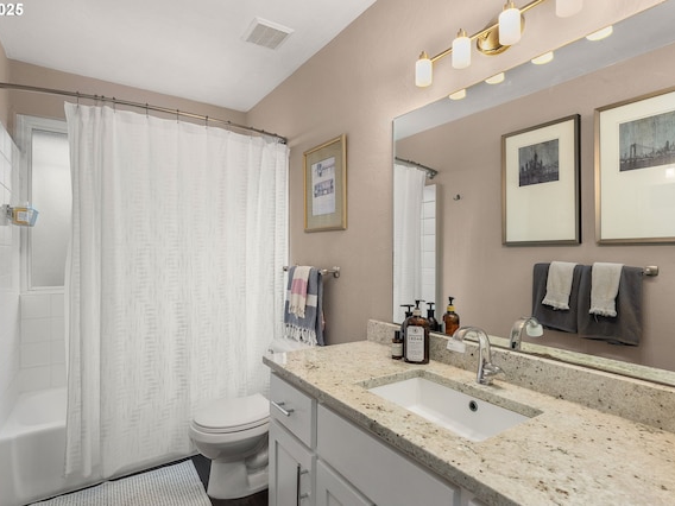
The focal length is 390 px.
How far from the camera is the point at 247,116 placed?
329 cm

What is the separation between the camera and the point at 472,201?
1425 mm

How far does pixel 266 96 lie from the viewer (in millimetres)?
2953

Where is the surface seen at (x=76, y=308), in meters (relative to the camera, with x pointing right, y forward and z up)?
(-1.34, 2.05, -0.28)

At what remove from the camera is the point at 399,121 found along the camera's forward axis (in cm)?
174

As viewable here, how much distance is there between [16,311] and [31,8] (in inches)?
68.4

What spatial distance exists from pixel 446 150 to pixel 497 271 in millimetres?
531

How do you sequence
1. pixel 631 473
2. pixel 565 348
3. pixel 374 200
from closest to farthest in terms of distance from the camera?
pixel 631 473, pixel 565 348, pixel 374 200

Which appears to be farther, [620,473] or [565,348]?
[565,348]

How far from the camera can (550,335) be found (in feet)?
3.87

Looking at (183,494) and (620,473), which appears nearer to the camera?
(620,473)

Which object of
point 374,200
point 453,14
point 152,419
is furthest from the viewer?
point 152,419

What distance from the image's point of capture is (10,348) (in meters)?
2.27

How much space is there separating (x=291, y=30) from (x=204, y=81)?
0.94m

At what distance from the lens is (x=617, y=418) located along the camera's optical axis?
972 millimetres

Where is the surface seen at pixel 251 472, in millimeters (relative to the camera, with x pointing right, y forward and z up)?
(-464, 2115, -1185)

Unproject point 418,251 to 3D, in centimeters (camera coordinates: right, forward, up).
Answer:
(34, 163, 1)

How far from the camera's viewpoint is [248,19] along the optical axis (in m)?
2.04

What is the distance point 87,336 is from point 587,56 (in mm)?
2466

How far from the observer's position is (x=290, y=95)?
8.68 feet

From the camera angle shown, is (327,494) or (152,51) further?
(152,51)

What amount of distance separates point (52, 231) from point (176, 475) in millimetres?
1868

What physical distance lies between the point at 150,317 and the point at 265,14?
68.5 inches
